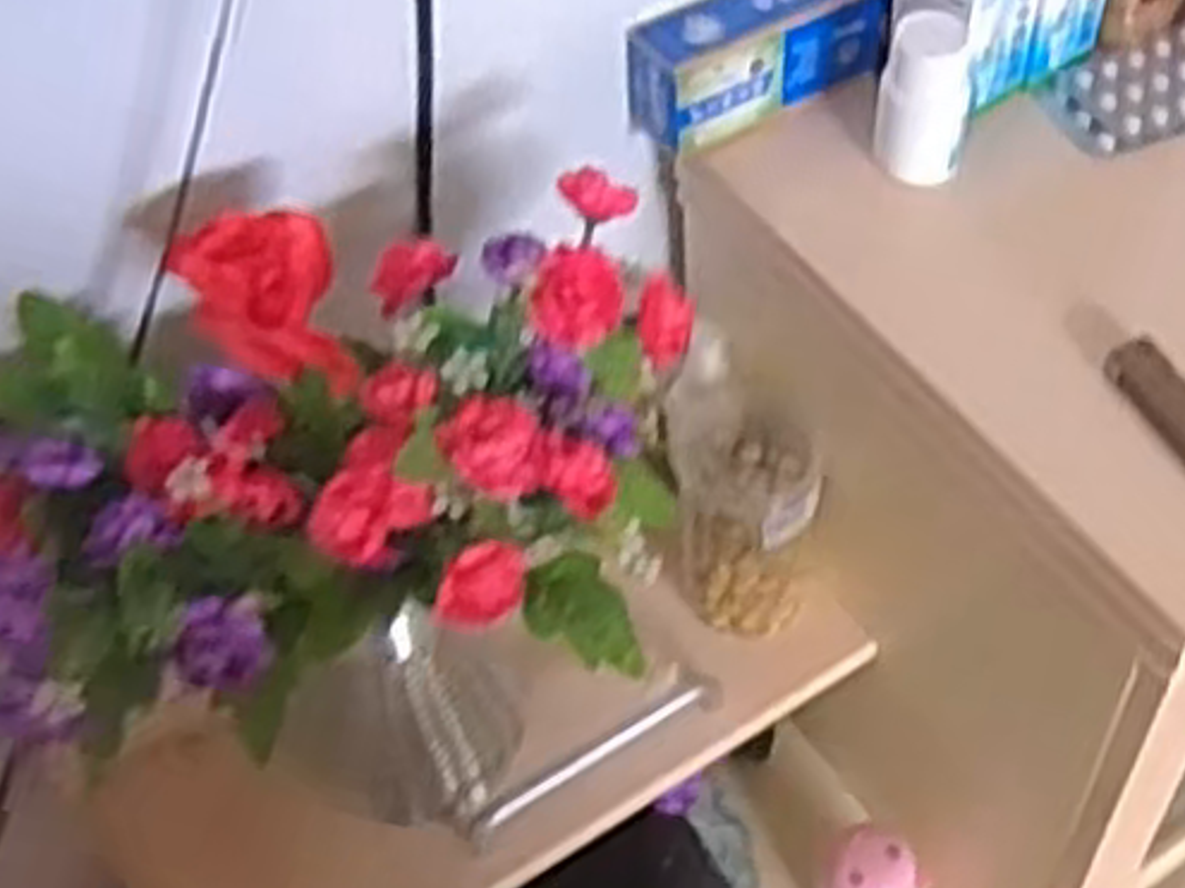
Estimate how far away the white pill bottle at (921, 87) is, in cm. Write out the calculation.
Edge pixels: (938, 10), (912, 187)
Physical span ≈ 7.5 cm
Span in pixels = √((938 - 912)² + (187 - 10)²) = 179 px
Focal length ≈ 1670 px
Distance = focal length × physical span / span in pixels = 1670 × 7.5 / 179 = 70.0 cm
